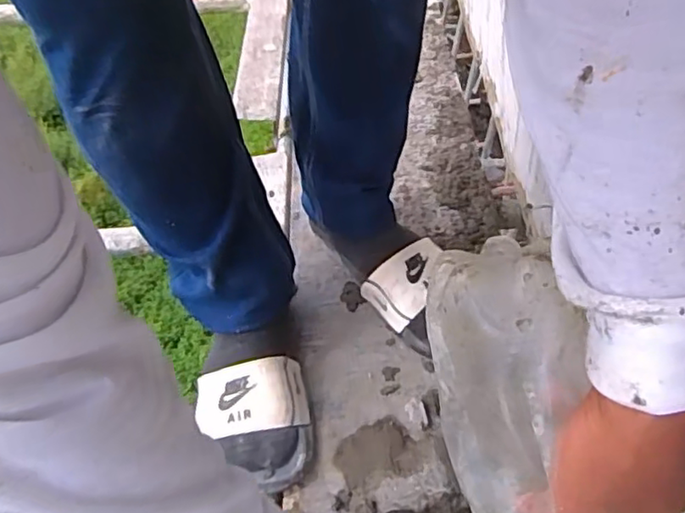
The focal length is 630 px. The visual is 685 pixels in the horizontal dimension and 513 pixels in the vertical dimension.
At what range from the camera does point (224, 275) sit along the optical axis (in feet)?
2.230

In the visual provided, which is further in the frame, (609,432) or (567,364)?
(567,364)

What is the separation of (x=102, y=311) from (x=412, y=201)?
720 mm

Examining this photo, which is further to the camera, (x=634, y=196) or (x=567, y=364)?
(x=567, y=364)

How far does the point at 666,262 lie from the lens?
0.242 m

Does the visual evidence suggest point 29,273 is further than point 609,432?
No

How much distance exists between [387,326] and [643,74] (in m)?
0.586

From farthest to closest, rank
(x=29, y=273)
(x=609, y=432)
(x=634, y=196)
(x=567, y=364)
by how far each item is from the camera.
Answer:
1. (x=567, y=364)
2. (x=609, y=432)
3. (x=634, y=196)
4. (x=29, y=273)

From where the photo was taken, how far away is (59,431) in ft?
0.734

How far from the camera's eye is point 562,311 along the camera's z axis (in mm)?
303

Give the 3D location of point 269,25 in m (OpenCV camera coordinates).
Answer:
(-0.138, -0.468, 1.283)

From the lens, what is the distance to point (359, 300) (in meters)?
0.815

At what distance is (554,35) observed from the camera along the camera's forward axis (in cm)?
24.3

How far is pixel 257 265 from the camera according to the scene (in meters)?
0.705

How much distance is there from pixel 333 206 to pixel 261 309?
14.6cm

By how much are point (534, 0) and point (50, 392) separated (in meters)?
0.228

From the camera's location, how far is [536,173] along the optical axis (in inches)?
32.68

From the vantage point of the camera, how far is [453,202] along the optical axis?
0.908 meters

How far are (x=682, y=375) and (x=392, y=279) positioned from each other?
1.747ft

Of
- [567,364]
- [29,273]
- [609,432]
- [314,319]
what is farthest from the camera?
[314,319]

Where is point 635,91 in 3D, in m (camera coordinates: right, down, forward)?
(0.115, -0.065, 0.228)

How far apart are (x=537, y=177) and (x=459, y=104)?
28.5 centimetres

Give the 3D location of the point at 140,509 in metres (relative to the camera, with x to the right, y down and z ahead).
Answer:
(-0.072, 0.093, 0.251)
